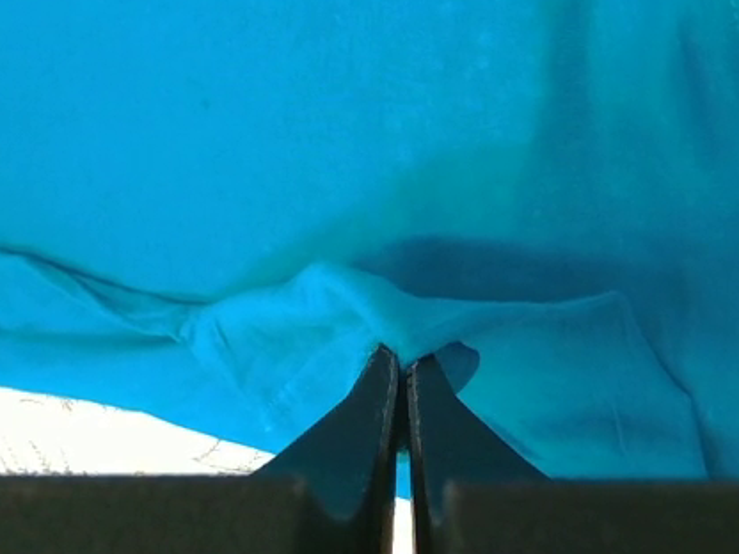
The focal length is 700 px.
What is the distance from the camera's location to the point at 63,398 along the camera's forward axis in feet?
1.338

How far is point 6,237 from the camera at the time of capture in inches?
15.71

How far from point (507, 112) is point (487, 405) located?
0.300 feet

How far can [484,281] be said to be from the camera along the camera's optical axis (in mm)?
219

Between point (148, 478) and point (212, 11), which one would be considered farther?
point (212, 11)

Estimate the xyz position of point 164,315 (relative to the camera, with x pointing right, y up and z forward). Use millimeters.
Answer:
(-93, -17, 325)

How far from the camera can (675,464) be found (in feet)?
0.631

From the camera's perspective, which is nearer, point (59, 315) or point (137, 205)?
point (137, 205)

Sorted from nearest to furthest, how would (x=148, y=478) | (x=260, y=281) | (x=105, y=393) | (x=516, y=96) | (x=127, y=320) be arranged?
(x=148, y=478) < (x=516, y=96) < (x=260, y=281) < (x=127, y=320) < (x=105, y=393)

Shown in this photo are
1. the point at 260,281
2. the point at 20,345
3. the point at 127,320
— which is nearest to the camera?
the point at 260,281

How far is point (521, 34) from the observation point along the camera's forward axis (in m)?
0.192

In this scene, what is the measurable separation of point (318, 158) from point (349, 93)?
2.7 cm

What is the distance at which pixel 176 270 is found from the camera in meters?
0.312

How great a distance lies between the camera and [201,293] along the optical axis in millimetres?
305

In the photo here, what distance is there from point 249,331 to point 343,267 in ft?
0.201

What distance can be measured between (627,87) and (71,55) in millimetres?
252

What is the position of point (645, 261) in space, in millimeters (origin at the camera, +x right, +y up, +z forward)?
(75, 4, 186)

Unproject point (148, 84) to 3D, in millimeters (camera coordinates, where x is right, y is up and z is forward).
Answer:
(-91, 80, 292)

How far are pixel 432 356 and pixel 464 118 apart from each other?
0.098m

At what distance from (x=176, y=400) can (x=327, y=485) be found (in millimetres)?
276

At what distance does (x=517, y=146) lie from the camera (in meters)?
0.200

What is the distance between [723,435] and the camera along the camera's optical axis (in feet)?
0.599
